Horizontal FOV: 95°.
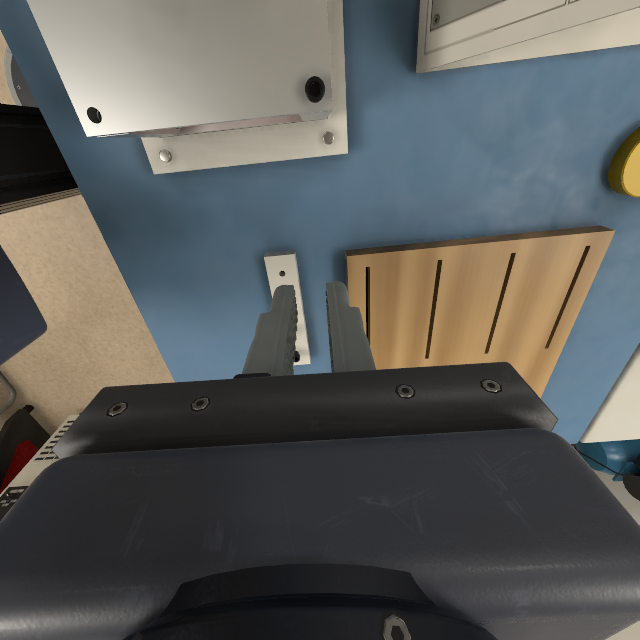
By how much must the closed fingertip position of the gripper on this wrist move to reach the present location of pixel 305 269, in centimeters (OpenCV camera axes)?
(-1.0, -4.1, 13.9)

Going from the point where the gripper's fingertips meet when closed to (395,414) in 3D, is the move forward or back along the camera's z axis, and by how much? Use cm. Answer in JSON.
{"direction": "back", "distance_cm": 9.8}

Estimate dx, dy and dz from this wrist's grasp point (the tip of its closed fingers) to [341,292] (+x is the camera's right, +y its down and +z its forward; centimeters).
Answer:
(1.6, -0.2, -1.8)

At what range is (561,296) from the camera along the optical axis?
30.5 cm

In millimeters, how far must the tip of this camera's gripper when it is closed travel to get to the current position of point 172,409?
103

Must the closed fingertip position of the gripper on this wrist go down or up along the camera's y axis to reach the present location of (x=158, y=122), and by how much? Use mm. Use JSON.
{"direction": "up", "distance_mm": 90}

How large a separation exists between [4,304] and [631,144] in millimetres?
535

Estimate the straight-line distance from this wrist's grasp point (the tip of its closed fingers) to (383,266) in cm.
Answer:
14.3

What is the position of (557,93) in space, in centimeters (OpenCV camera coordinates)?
(18.7, -17.8, 22.8)

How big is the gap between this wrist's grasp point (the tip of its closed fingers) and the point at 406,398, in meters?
0.10

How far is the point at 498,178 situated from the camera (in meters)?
0.26

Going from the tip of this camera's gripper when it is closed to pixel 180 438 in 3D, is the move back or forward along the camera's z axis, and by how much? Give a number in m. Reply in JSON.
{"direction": "back", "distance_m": 0.100}

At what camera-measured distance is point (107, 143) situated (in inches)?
9.44

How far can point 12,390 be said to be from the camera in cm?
152.7

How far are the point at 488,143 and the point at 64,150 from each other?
356 mm

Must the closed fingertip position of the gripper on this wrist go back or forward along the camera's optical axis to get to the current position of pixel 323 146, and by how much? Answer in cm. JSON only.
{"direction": "forward", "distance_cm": 6.7}

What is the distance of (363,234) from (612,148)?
22.1 cm

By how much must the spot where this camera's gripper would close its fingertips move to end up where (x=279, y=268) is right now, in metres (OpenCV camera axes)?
(-0.035, -0.039, 0.125)

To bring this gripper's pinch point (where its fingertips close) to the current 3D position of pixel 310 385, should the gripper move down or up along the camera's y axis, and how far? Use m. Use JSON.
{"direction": "down", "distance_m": 0.029}

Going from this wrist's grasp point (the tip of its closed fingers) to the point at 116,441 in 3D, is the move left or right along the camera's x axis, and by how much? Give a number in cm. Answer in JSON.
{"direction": "left", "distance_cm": 4.0}
